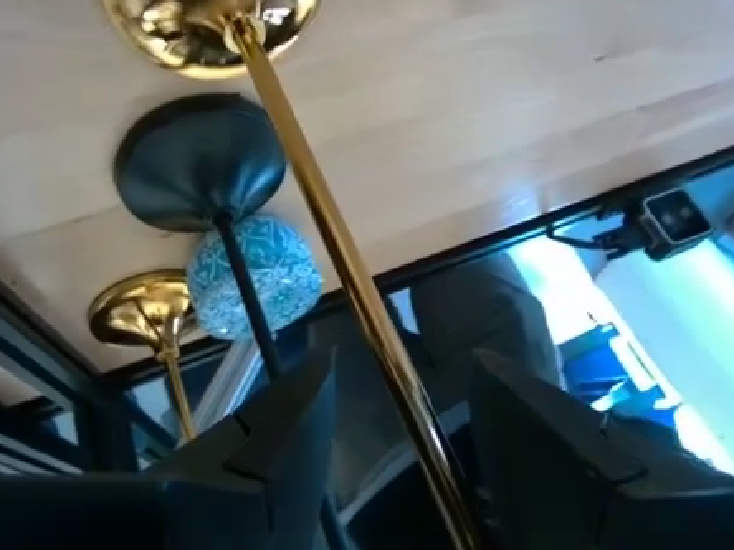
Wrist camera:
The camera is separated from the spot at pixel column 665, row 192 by 42.3 centimeters.
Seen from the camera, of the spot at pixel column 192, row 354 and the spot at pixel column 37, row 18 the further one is the spot at pixel column 192, row 354.
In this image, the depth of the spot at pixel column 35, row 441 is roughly 30.8 centimeters.
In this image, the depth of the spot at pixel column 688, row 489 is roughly 5.7 centimeters.
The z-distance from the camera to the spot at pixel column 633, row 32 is 26.4 centimeters.
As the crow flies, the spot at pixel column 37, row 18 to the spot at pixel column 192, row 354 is 23.4 centimeters.
